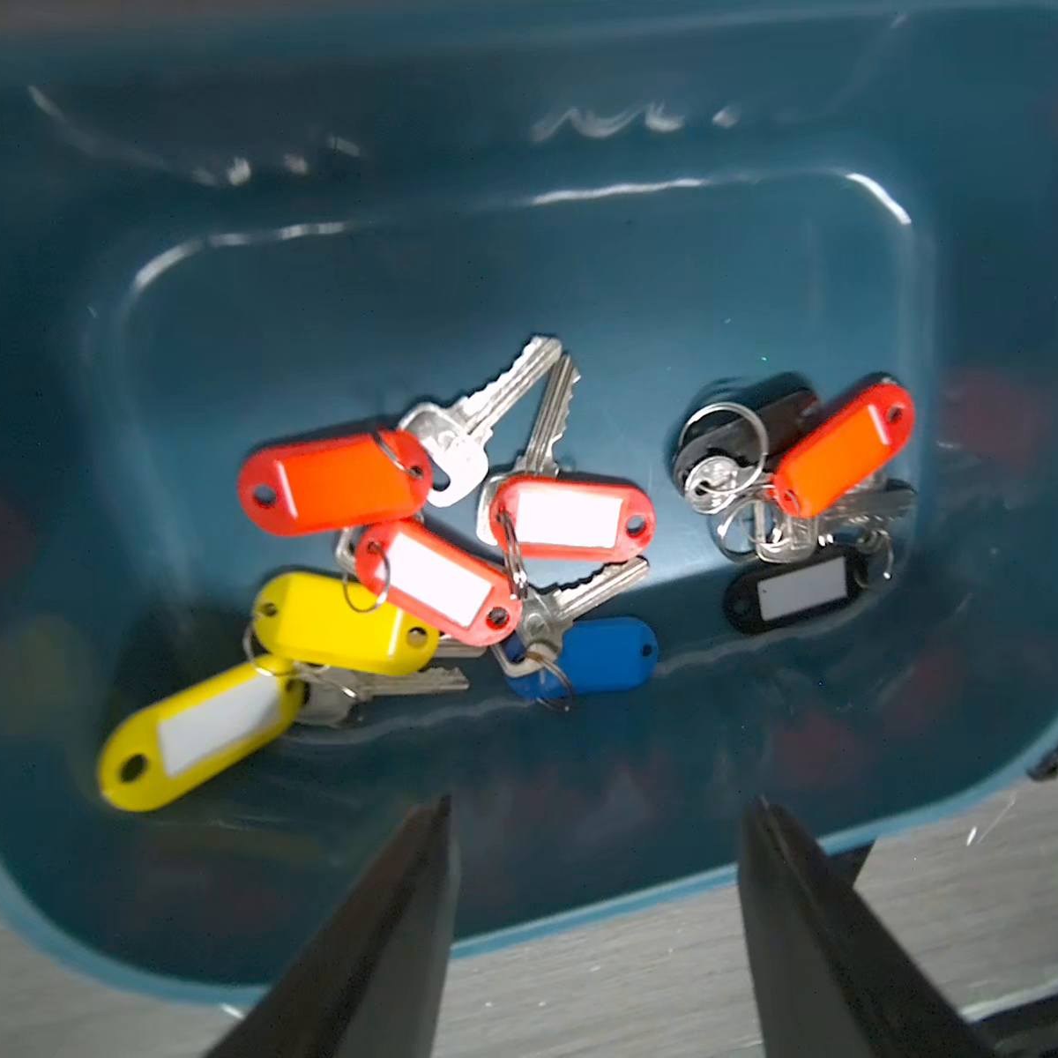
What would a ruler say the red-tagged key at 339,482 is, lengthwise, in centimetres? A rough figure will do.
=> 5
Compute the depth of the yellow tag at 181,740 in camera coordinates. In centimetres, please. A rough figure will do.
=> 14
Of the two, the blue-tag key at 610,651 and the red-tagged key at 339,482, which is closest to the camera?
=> red-tagged key
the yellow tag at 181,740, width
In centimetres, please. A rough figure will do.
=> 2
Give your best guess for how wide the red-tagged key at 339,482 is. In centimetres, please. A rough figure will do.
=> 2
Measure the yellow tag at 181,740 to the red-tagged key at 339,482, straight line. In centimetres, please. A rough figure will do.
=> 7
